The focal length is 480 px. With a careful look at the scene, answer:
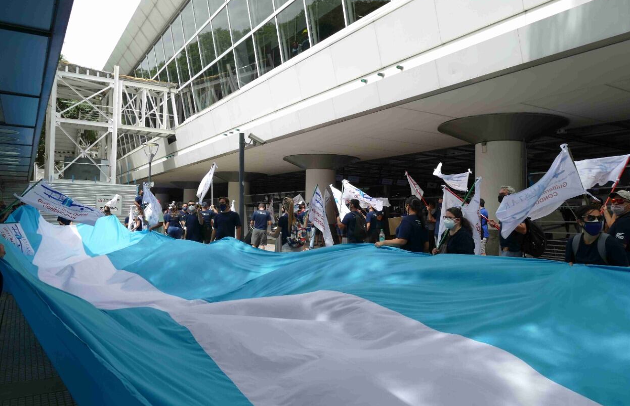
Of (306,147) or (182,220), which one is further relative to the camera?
(306,147)

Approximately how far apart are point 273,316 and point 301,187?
43924mm

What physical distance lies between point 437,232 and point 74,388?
8106 mm

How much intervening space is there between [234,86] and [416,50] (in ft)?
36.4

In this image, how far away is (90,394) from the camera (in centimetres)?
236

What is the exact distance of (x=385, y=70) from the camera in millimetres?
13474

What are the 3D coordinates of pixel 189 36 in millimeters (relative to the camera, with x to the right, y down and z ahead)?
(-6699, -8884, 25855)

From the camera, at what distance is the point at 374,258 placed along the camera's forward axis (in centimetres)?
562

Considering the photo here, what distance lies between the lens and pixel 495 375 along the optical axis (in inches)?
115

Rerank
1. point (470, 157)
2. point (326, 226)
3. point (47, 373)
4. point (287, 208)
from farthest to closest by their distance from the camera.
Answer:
point (470, 157) → point (287, 208) → point (326, 226) → point (47, 373)

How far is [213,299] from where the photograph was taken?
5910mm

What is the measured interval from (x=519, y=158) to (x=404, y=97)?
180 inches

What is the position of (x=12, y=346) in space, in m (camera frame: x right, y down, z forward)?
(-3.70, 1.76, 5.94)

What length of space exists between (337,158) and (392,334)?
1996 cm

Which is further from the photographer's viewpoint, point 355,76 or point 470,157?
point 470,157

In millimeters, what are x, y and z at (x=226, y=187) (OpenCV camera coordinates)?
(-8890, -1531, 48938)

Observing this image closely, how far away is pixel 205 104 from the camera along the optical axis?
2518 cm

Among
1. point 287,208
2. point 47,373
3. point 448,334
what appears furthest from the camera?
point 287,208

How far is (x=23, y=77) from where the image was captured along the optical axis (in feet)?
25.0

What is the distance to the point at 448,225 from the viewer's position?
628 centimetres

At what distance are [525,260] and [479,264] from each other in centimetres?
43

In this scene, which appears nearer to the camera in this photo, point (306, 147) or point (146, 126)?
point (306, 147)

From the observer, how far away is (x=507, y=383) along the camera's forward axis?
283 centimetres
